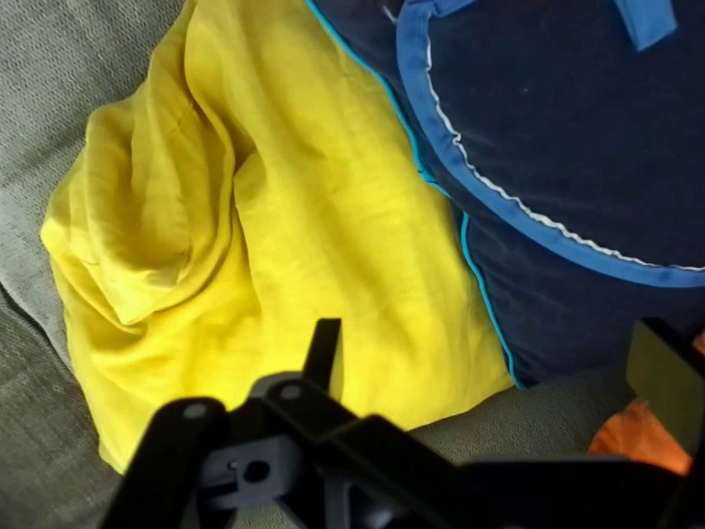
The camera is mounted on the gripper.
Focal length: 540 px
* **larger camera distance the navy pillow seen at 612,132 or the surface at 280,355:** surface at 280,355
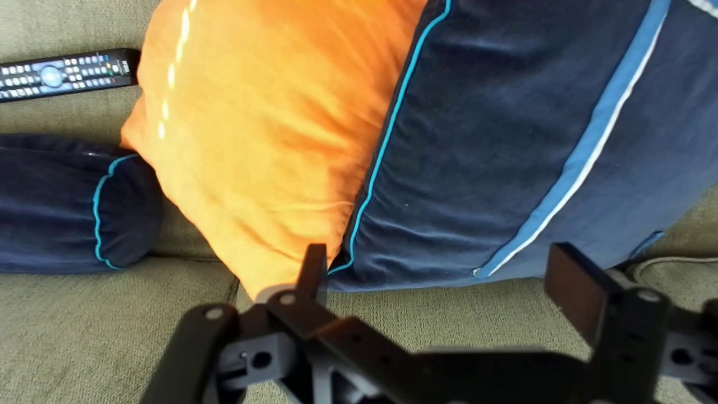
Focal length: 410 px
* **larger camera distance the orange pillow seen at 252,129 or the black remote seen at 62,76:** black remote
